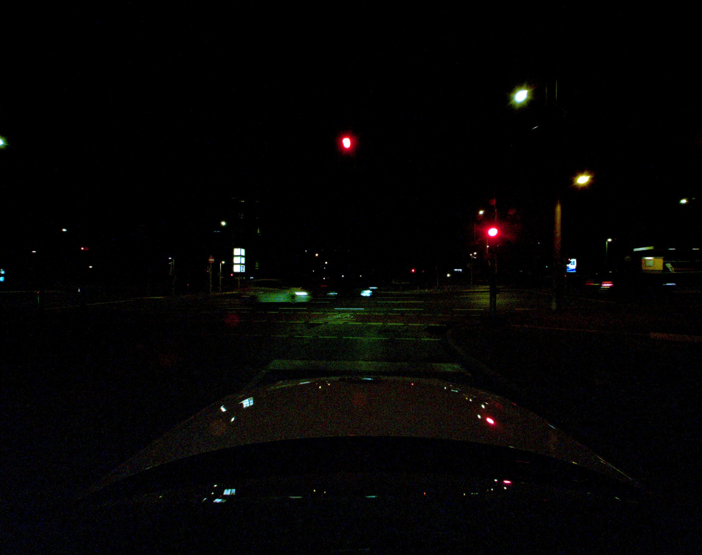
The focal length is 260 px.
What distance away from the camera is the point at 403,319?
1008 cm

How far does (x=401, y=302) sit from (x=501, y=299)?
22.2 feet

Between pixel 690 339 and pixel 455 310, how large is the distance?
7.42 meters

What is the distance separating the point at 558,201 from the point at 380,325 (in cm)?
958

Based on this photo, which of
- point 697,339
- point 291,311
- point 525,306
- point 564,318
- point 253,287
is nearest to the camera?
point 697,339

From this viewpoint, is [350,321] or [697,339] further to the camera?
[350,321]

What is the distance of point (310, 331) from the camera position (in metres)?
7.79

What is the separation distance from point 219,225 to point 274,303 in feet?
173

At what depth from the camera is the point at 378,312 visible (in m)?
12.1

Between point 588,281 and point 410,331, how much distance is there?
1780 centimetres

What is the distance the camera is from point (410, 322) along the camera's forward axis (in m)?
9.22

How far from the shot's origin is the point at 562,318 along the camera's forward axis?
895 centimetres

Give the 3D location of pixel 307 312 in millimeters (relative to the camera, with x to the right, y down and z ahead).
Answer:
(-2246, 1644, 12104)

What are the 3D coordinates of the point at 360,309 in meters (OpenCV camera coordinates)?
(0.23, 1.66, 13.32)

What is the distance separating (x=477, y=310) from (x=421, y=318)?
154 inches

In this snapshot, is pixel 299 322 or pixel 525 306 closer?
pixel 299 322

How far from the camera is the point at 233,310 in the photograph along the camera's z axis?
12846 mm

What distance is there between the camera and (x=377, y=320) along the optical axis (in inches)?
382

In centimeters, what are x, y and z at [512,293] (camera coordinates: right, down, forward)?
(1246, 135, 2096)

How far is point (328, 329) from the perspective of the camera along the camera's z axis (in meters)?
7.89

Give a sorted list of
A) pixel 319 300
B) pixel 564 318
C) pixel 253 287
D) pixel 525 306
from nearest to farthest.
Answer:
1. pixel 564 318
2. pixel 525 306
3. pixel 253 287
4. pixel 319 300

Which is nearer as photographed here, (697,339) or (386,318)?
(697,339)

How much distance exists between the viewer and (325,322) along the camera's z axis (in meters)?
9.15
